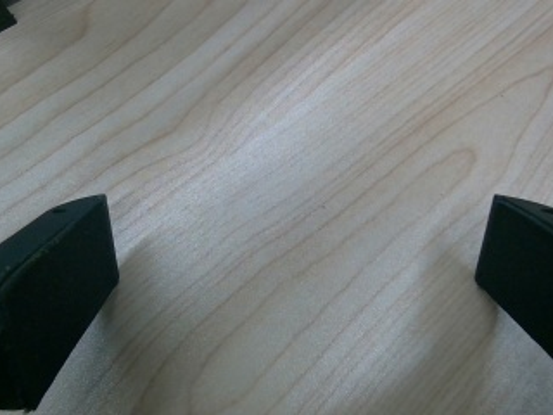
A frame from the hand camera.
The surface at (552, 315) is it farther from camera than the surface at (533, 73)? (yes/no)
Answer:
No
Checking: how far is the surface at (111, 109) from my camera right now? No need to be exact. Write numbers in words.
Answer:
One hundred twenty-seven millimetres
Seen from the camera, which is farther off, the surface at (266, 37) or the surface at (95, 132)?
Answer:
The surface at (266, 37)
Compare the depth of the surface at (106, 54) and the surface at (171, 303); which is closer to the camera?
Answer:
The surface at (171, 303)
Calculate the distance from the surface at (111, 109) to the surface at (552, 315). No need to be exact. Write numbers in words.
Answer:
One hundred thirty-four millimetres
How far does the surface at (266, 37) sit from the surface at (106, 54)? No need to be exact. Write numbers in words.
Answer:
Sixty-one millimetres
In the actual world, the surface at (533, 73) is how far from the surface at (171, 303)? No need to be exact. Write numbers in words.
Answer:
One hundred fifty-two millimetres
